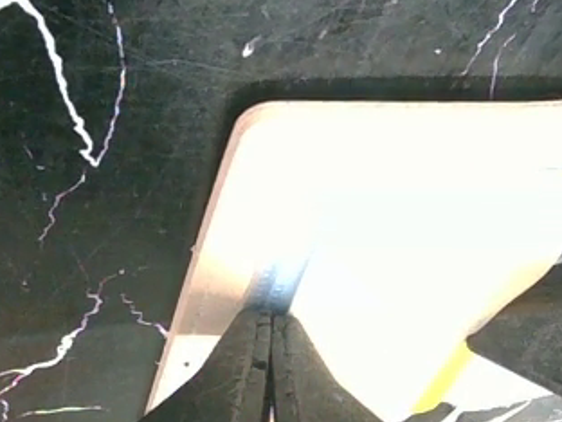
> I need the depth offset of the point at (103, 287) relative to the point at (89, 114), please.
~29 mm
> I need the depth offset of the point at (406, 293) relative to the point at (26, 285), please.
~31 mm
> What's the range from the camera to the point at (418, 285)?
~154 mm
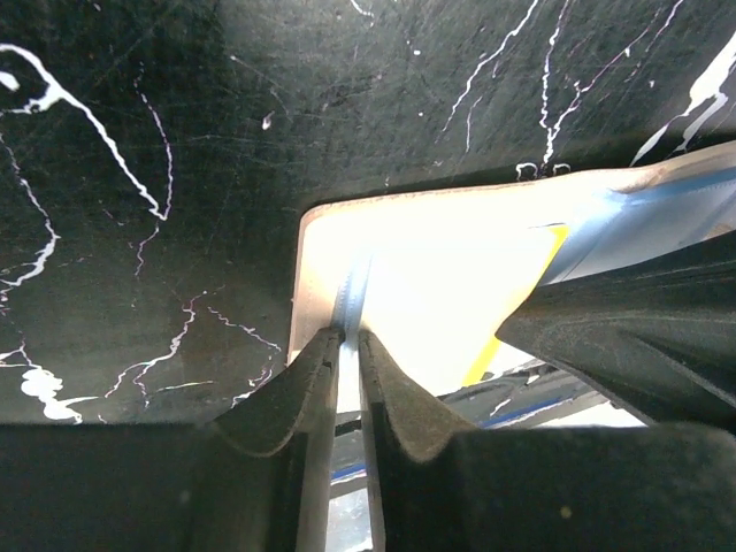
> I need the depth offset of the point at (156, 405) relative to the point at (177, 90), please.
~74 mm
> I need the depth offset of the point at (213, 343) relative to the point at (6, 47), please.
~72 mm
> What's the range from the camera to the point at (673, 120)?
~133 mm
